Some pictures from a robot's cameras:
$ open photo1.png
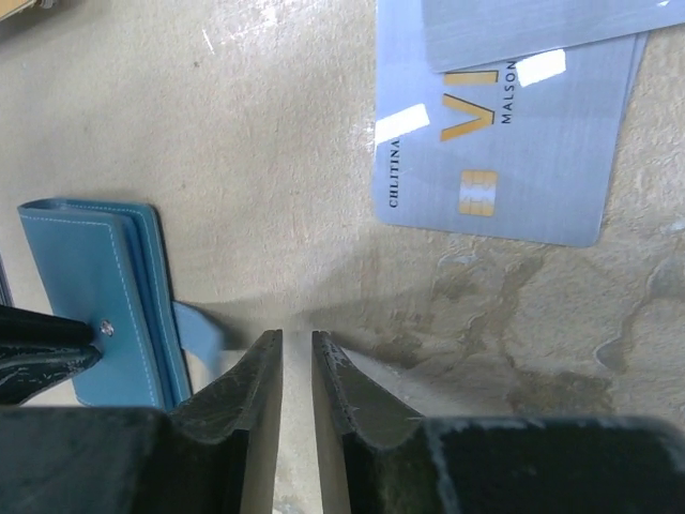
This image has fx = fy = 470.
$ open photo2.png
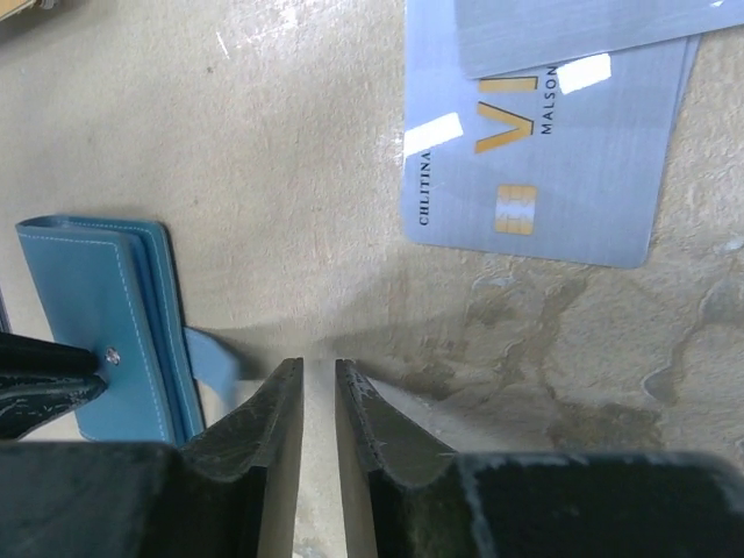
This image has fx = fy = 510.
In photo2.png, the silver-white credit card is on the right.
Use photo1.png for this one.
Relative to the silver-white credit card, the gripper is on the left.
